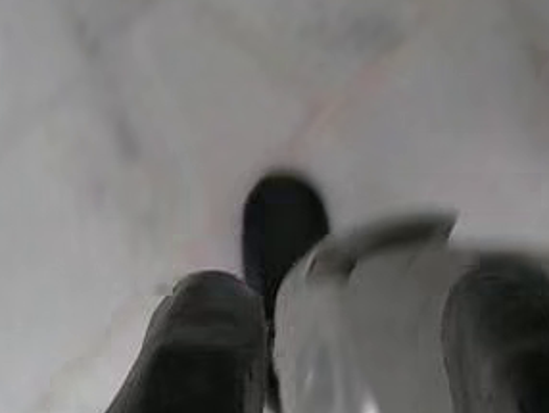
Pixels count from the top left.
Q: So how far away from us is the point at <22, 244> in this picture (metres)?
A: ~0.619 m
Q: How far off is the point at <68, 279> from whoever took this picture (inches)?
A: ~24.3 in
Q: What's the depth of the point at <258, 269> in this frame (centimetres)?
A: ~59.4 cm
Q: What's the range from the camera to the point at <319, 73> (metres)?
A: ~0.615 m
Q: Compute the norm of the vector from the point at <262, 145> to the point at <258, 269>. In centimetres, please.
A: ~9.9 cm
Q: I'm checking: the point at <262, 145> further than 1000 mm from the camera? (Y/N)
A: N
